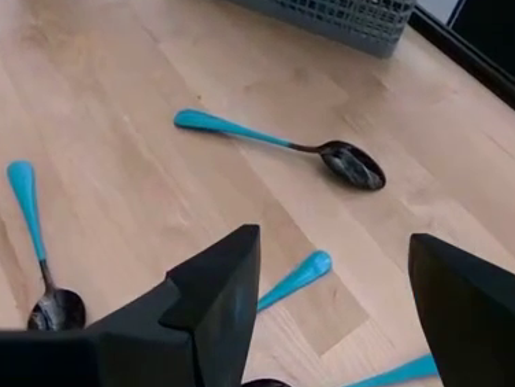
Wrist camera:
Is my end effector aligned on the spoon at pixel <351, 162> inside 2 inches? Reply YES or NO. NO.
How far the fingers are from the bright light-blue handle at pixel <22, 173>, in inches? No need to be exact. Write numbers in words. Thirteen inches.
Forward gap along the gripper's axis between gripper tips and the spoon at pixel <351, 162>, in inches? No need to be exact. Write numbers in words. Eleven inches.
